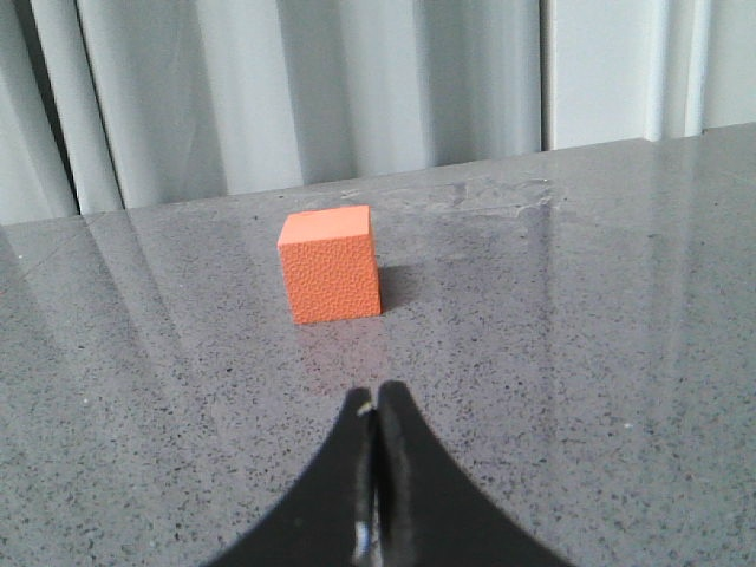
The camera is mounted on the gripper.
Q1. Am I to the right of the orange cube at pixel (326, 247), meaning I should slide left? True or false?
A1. true

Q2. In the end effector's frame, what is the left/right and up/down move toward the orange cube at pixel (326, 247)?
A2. 0.032 m left / 0.041 m down

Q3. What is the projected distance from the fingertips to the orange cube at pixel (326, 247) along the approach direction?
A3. 0.242 m

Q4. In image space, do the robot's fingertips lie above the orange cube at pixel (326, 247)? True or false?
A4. false

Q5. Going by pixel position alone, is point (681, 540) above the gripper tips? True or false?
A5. false

